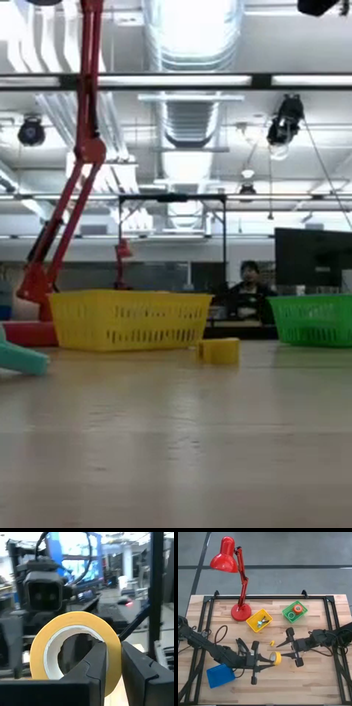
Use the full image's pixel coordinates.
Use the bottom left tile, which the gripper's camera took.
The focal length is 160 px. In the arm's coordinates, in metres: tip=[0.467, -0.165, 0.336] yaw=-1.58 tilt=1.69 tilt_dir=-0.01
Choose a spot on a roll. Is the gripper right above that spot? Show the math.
Roll: at (69, 628)
Going straight down, the gripper lands at: (113, 647)
Error right in the picture: about -0.031 m
Error up in the picture: about 0.005 m
Picture right, in the arm's axes = (cos(yaw), sin(yaw)) = (cos(-1.58), sin(-1.58)) = (-0.009, -1.000)
Picture up, in the arm's axes = (-sin(yaw), cos(yaw)) = (1.000, -0.009)
Move = error right * picture right + error up * picture up = -0.031 * (-0.009, -1.000) + 0.005 * (1.000, -0.009) = (0.005, 0.031) m
New position = tip + move = (0.467, -0.165) + (0.005, 0.031) = (0.472, -0.134) m
Distance to move = sqrt(0.005^2 + 0.031^2) = 0.031 m
Lined up (within 0.02 m)? 0.031 >= 0.02, so no
